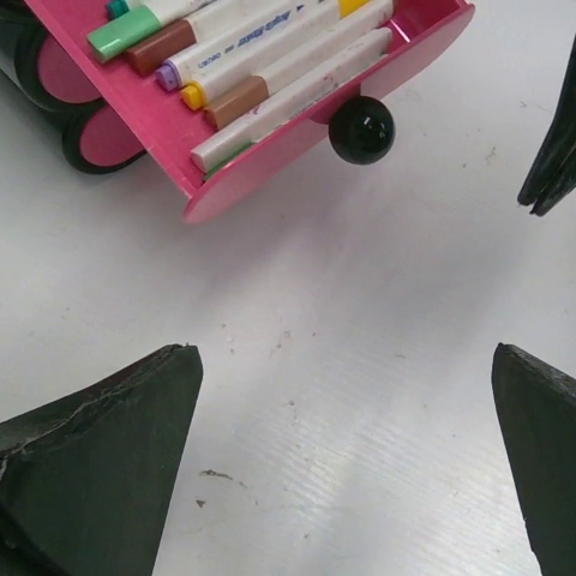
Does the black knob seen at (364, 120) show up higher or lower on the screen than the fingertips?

higher

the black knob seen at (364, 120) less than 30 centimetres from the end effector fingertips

yes

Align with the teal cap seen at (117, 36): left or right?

left

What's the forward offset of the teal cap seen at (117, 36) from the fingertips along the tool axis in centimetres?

14.4

